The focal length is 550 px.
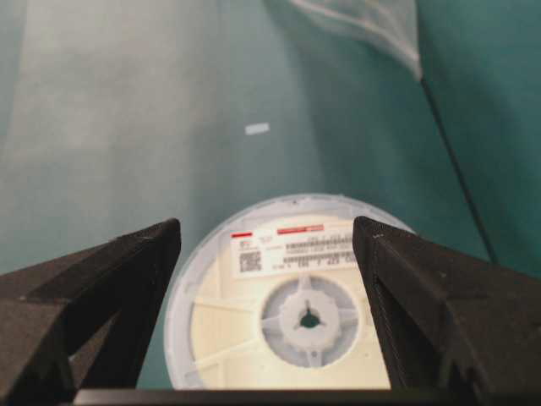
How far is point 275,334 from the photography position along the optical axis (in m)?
0.329

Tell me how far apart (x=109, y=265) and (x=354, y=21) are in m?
0.419

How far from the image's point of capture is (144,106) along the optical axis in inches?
17.54

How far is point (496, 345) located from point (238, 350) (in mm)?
261

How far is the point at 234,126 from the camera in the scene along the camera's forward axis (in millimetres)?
427

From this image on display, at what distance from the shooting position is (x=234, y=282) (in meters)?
0.347

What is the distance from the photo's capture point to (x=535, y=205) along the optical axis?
369 mm

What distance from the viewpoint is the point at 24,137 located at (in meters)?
0.440

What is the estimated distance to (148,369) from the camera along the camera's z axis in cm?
33.2

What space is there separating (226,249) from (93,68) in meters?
0.225

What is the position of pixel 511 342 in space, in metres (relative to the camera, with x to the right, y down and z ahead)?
(0.034, 0.018, 0.077)

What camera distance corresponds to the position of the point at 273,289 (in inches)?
13.47

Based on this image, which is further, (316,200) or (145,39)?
(145,39)

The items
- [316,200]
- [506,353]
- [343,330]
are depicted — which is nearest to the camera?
[506,353]

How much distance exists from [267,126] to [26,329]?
0.353 meters

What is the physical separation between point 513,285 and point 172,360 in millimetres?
264

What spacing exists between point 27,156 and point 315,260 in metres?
0.243

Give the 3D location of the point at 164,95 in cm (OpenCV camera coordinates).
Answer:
(-8.4, -9.5, 45.0)

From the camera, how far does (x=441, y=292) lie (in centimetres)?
9.1

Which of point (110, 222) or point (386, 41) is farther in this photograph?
point (386, 41)

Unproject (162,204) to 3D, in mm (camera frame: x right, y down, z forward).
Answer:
(-75, -5, 394)

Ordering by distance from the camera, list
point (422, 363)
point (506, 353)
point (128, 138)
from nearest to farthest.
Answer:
point (506, 353)
point (422, 363)
point (128, 138)
